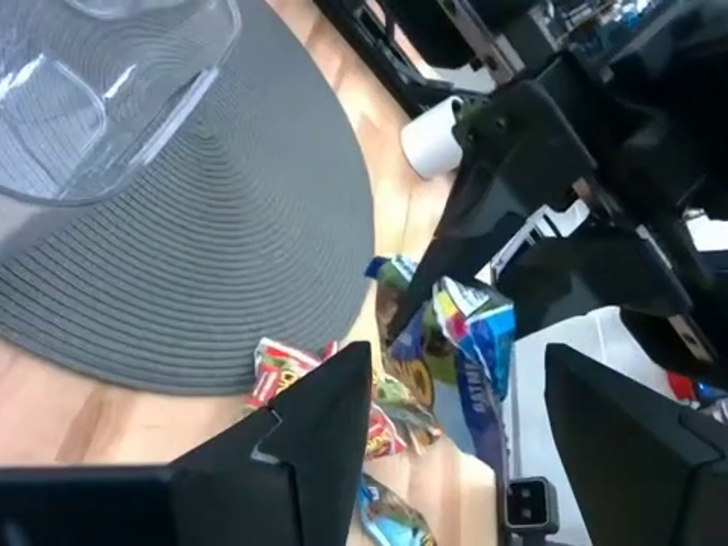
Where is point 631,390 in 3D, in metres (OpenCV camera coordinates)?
(0.044, 0.019, 0.076)

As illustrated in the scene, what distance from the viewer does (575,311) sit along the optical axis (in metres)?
0.149

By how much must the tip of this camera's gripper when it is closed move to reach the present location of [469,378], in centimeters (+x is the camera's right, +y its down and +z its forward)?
(0.7, 0.8, 2.2)

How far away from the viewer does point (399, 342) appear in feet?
0.486

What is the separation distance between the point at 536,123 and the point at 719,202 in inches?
2.49

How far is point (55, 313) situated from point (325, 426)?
0.224m

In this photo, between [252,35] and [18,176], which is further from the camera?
[252,35]

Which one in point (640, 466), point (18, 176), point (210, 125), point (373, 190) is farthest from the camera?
point (373, 190)

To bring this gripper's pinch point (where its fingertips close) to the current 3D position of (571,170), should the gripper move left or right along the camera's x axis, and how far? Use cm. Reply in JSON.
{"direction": "right", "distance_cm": 3.6}

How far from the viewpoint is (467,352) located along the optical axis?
5.02 inches

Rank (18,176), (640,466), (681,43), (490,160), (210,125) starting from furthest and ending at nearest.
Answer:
1. (210,125)
2. (18,176)
3. (490,160)
4. (681,43)
5. (640,466)

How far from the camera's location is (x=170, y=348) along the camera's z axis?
0.926 ft

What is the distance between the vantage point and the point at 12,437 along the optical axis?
21.7 centimetres

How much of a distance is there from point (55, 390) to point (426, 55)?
0.216 m

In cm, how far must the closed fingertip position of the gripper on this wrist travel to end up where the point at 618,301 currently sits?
7.2

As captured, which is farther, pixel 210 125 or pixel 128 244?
pixel 210 125

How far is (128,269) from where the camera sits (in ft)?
0.916

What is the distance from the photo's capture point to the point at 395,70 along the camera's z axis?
1.950ft

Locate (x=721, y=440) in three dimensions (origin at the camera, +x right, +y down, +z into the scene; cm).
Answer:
(4.7, 2.2, 5.9)

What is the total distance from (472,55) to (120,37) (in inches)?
10.22

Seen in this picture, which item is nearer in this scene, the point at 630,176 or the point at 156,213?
the point at 630,176

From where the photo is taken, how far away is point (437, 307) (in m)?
0.136

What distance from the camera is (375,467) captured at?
1.208 feet

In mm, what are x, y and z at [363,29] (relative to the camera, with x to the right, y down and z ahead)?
(0, -281, 569)

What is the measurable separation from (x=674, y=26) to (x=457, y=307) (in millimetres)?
101

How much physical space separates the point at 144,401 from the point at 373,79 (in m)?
0.464

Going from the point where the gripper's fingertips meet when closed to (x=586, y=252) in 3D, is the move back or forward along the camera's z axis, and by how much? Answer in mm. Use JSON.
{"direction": "forward", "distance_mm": 41}
